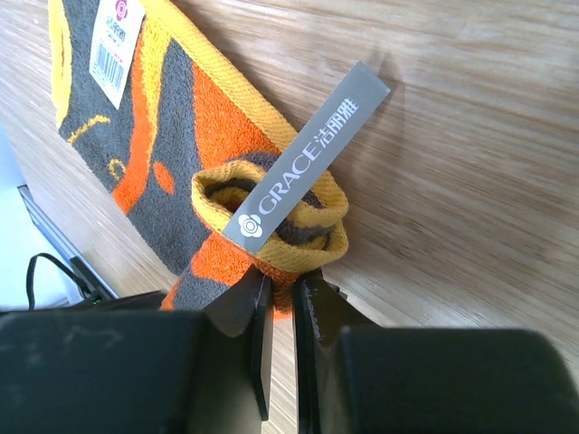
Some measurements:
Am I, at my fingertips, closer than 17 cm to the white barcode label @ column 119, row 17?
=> yep
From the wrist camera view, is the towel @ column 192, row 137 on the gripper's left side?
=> yep
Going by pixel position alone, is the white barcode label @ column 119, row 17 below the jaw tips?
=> Nope.
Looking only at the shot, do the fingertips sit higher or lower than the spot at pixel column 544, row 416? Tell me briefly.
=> In the shot, the fingertips appear higher than the spot at pixel column 544, row 416.
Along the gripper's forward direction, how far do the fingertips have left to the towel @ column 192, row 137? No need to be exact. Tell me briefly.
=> Close to 4 cm.
